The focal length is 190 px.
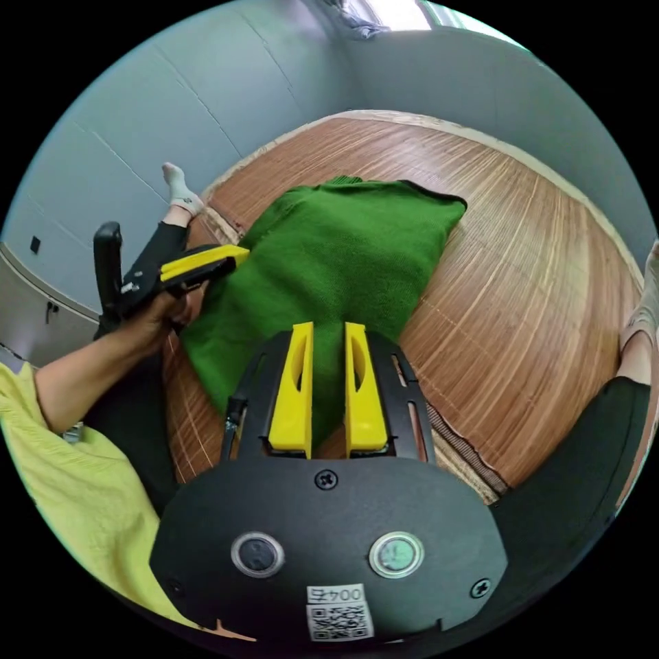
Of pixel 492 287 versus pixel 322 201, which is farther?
pixel 322 201

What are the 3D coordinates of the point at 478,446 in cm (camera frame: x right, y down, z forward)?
(13.8, 10.2, 12.2)

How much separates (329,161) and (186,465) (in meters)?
0.65

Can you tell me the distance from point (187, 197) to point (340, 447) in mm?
746

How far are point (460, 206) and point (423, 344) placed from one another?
0.18 meters

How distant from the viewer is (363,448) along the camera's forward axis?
2.38 inches

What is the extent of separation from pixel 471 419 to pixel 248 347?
0.749ft

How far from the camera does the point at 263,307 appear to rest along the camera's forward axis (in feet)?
0.62

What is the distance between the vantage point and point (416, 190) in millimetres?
195

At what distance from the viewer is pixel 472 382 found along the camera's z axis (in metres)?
0.14

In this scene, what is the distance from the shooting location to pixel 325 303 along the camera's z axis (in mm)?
166

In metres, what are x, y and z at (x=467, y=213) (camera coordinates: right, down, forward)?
(0.202, -0.172, 0.198)

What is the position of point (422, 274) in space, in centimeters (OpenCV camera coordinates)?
(8.3, -5.2, 15.1)

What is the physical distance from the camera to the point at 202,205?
1.484 ft

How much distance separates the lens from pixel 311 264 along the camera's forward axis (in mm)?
183

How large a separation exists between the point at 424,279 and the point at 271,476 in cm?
17.4

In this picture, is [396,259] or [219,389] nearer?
[396,259]

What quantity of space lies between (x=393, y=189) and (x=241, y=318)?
25.2cm

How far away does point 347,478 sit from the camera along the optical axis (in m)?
0.04

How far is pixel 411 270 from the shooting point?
0.487 ft

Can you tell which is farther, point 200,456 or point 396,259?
point 200,456
